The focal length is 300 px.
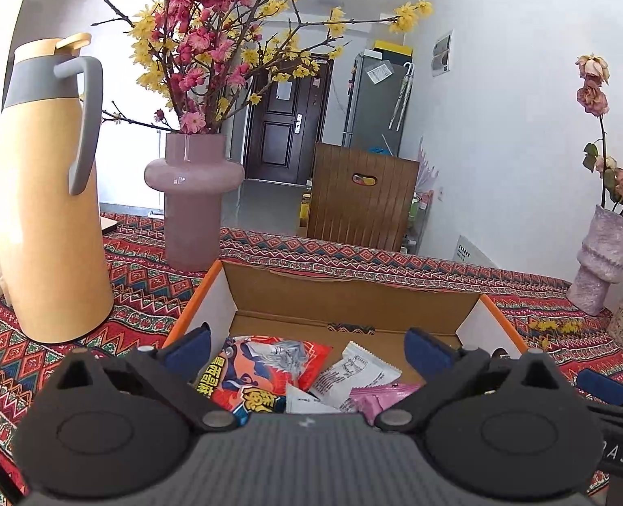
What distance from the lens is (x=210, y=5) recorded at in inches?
9.20

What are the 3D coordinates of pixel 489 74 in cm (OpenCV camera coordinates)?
(92.2, -92.4, 116.6)

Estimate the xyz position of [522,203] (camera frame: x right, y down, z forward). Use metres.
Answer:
(0.829, -0.196, 0.969)

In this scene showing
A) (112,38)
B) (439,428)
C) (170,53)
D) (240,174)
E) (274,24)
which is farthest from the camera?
(274,24)

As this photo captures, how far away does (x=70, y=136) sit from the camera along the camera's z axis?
0.635ft

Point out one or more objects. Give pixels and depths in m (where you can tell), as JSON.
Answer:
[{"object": "red snack packet", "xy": [255, 375], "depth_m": 0.211}, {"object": "black bar", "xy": [619, 456]}]

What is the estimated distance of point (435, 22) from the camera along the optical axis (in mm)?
1817

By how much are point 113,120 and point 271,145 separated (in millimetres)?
4363

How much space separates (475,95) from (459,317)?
61.24 inches

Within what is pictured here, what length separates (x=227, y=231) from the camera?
0.579 m

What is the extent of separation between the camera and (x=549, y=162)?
805 millimetres

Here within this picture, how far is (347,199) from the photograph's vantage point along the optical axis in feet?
3.643

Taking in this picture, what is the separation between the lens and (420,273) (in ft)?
1.777

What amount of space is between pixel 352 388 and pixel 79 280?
0.938 ft

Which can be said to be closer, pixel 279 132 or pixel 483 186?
pixel 483 186

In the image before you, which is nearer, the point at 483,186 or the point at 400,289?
the point at 400,289

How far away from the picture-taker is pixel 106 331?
0.267 m

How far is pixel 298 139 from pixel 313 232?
11.892 ft
